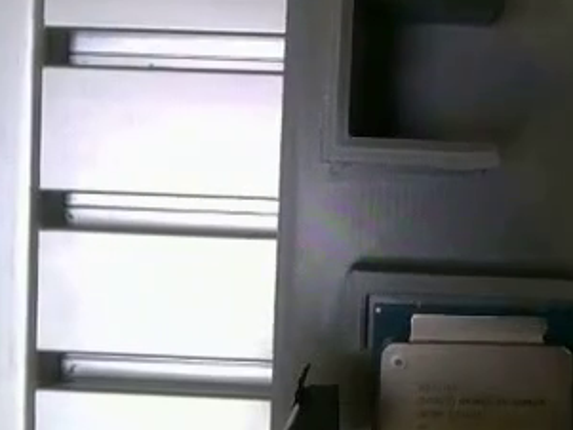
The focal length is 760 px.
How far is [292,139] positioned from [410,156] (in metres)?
0.048

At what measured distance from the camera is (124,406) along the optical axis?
7.72 inches

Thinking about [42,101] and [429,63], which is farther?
[42,101]

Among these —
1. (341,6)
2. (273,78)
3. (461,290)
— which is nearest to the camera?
(341,6)

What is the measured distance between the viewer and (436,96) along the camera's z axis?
6.64 inches

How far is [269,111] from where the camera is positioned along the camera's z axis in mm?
183

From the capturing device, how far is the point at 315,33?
173 mm

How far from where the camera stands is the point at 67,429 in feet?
0.652

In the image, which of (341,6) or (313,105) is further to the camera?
(313,105)

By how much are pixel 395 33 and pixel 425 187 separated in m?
0.036

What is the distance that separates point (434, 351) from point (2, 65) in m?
0.124

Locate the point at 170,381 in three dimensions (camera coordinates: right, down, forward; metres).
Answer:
(-0.028, 0.041, 0.195)

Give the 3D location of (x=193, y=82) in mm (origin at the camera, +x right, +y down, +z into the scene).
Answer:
(-22, -32, 186)

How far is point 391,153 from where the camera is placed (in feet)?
0.440

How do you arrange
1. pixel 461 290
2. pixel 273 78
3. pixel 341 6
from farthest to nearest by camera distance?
pixel 273 78
pixel 461 290
pixel 341 6

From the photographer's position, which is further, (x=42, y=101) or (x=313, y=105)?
(x=42, y=101)

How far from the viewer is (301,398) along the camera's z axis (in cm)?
14.9

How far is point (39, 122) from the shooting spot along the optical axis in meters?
0.195

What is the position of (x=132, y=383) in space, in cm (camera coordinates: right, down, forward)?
(-3.7, 4.1, 19.6)

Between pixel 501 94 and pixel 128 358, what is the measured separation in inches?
4.39

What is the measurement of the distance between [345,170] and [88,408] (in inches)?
3.45

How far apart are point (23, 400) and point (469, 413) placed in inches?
4.36

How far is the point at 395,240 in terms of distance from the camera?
0.172 meters
